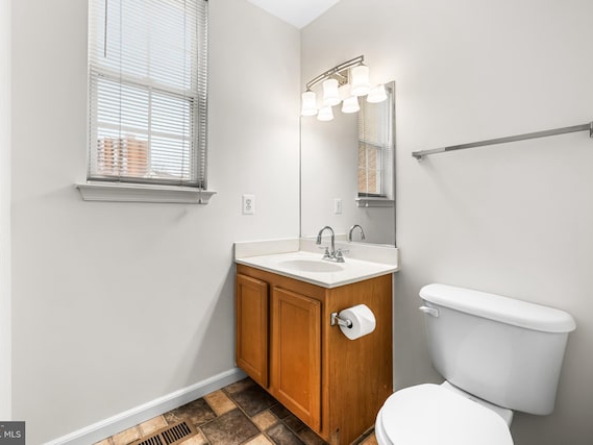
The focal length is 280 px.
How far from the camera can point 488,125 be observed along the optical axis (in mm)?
1290

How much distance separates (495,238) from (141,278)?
1.74 meters

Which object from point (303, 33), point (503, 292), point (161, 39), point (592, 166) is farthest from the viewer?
point (303, 33)

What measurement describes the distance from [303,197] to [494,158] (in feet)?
4.00

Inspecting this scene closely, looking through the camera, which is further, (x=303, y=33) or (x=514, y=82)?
(x=303, y=33)

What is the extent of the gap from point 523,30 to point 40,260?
2.29 metres

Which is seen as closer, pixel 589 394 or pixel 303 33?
pixel 589 394

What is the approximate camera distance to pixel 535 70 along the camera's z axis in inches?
45.9

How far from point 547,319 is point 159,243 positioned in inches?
68.1

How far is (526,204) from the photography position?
119cm

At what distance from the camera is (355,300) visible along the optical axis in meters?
1.39

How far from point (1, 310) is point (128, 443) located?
93 centimetres

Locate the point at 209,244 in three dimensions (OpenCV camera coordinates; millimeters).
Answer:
(-539, 136, 1713)

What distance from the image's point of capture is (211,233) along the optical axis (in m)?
1.72

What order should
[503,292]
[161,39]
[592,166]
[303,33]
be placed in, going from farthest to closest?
[303,33] > [161,39] > [503,292] > [592,166]

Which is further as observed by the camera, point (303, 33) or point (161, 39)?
point (303, 33)

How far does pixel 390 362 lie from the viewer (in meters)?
1.61

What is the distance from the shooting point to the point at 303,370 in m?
1.35

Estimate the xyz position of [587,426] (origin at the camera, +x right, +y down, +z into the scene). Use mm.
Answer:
(1074, 757, 1076)

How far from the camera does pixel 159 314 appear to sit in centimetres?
153

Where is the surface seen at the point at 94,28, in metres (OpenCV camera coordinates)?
(-0.99, -0.95, 1.33)

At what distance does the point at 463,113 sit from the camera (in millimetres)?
1368

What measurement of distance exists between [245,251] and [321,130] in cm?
104
